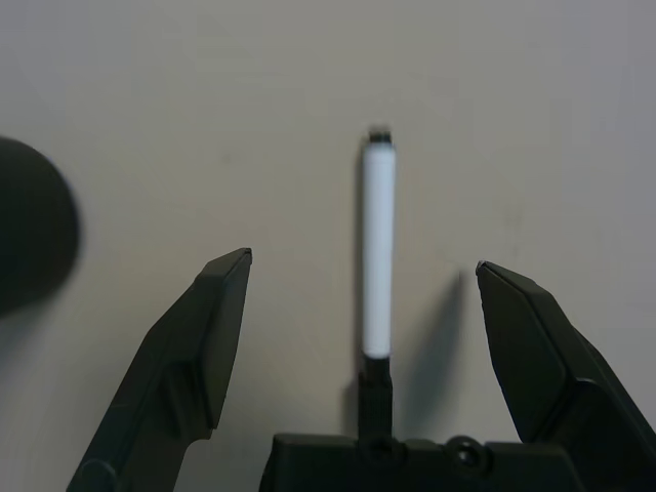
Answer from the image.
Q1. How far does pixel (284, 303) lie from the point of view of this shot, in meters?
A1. 0.154

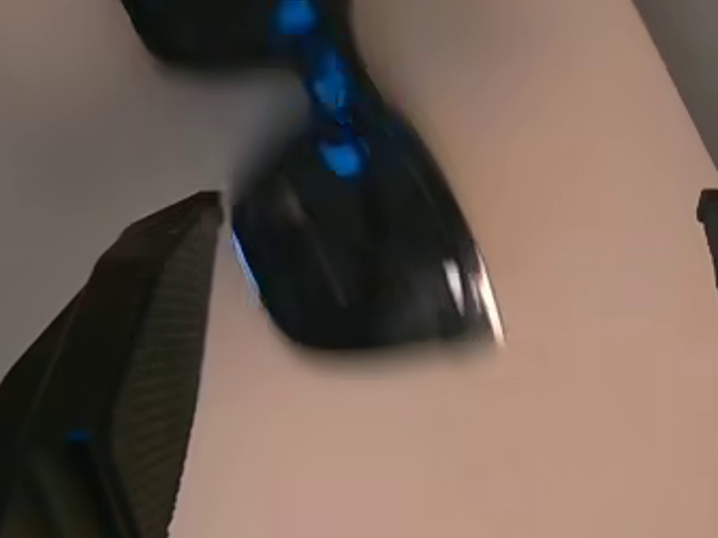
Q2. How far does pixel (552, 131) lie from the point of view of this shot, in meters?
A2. 0.225

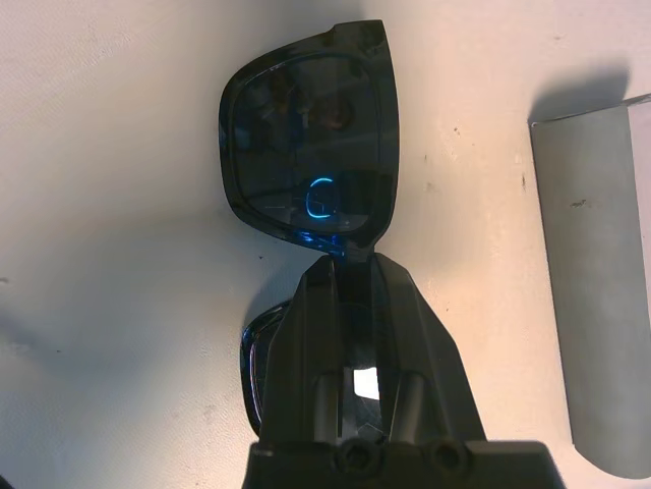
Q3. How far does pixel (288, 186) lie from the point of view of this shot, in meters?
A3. 0.119

